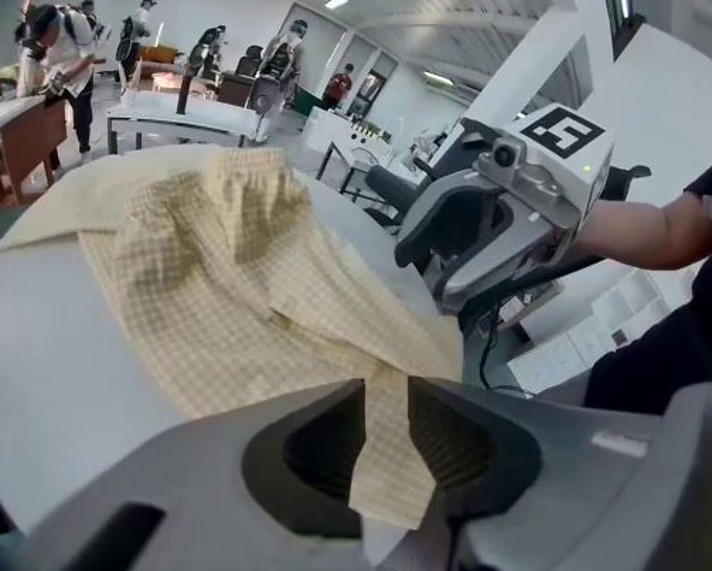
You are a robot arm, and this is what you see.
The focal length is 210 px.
Say whether the spot at (392, 165) sits closer to the lens than the spot at (297, 288) does. Write 1 for yes and 0 for no. Answer: 0
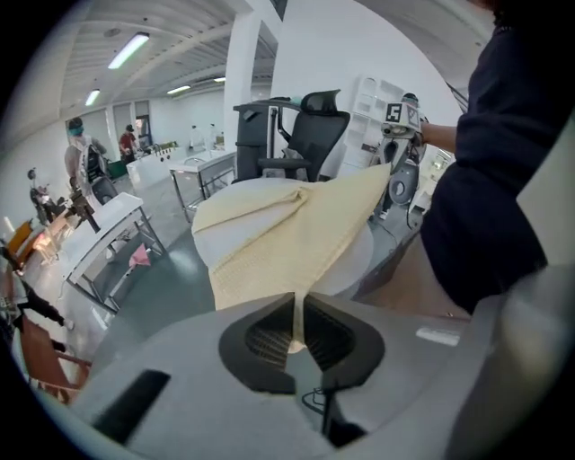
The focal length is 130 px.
Say whether the spot at (348, 267) sits closer to the lens than the spot at (231, 175) does. Write 1 for yes and 0 for no. Answer: 1
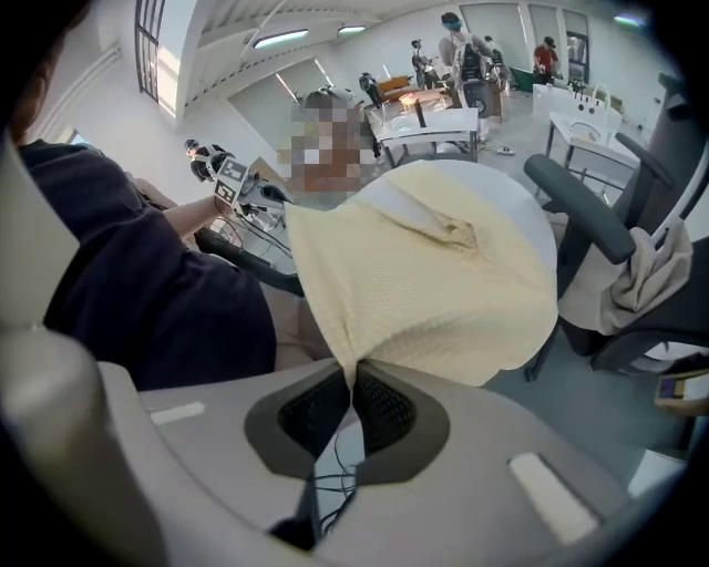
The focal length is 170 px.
Say whether the spot at (493, 225) sits closer to the lens than the spot at (230, 195) does. Write 1 for yes and 0 for no. Answer: 1
